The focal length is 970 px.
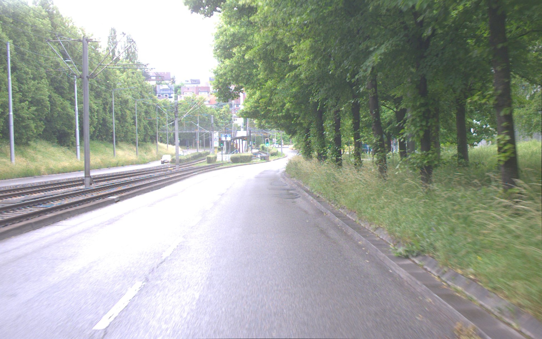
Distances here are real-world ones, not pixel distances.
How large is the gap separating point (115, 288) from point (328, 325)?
3234 millimetres

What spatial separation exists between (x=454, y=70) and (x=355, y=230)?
363 cm

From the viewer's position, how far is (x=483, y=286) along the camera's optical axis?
9580mm

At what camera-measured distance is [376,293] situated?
1070 cm

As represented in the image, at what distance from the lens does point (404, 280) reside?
11.6 m

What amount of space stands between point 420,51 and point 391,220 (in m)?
4.14

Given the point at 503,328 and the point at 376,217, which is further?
the point at 376,217

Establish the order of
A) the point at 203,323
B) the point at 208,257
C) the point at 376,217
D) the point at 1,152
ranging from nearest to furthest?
the point at 203,323
the point at 208,257
the point at 376,217
the point at 1,152

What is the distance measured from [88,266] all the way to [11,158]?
66.9 meters

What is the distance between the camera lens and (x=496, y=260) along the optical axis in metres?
10.2

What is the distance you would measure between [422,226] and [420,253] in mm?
1310

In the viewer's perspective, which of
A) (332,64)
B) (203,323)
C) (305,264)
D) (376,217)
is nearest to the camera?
(203,323)

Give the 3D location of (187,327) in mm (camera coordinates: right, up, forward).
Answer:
(-720, -1415, 8558)

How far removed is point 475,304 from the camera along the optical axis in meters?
9.23

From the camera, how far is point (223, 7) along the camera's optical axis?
24018mm

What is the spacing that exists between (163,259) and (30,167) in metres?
65.6

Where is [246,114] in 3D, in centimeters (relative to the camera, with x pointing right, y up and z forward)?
(-152, 340, 6428)

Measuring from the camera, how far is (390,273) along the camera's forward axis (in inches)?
484

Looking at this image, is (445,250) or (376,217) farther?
(376,217)

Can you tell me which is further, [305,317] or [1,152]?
[1,152]

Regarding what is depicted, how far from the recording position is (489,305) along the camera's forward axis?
8904 mm

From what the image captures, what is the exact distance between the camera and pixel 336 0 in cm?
1883

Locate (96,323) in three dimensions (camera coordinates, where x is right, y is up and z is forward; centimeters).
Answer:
(-156, -141, 872)
